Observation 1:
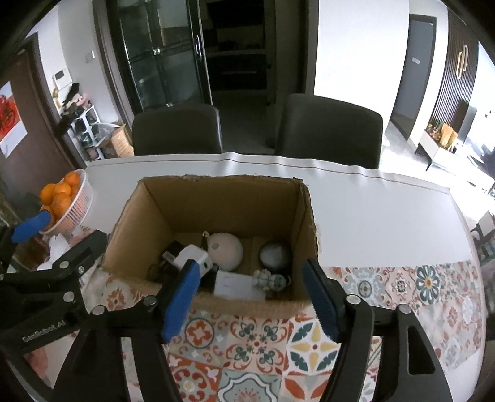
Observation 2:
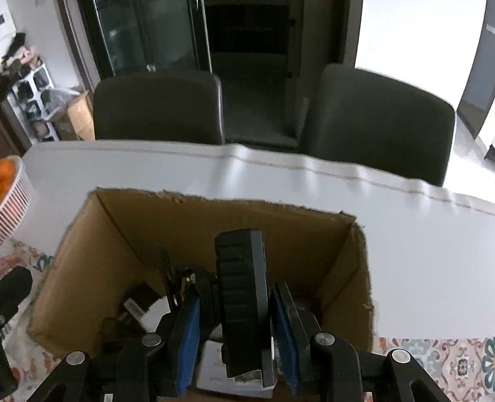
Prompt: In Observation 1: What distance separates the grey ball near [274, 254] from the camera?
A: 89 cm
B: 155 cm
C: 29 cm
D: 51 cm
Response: C: 29 cm

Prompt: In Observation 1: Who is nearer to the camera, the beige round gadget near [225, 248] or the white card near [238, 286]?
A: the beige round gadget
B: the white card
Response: B: the white card

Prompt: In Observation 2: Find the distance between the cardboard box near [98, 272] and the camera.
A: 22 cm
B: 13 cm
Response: A: 22 cm

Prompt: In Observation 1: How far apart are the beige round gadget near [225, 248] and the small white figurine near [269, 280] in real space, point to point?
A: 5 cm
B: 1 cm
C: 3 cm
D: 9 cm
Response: D: 9 cm

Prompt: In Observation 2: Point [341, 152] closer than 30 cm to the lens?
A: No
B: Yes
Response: A: No

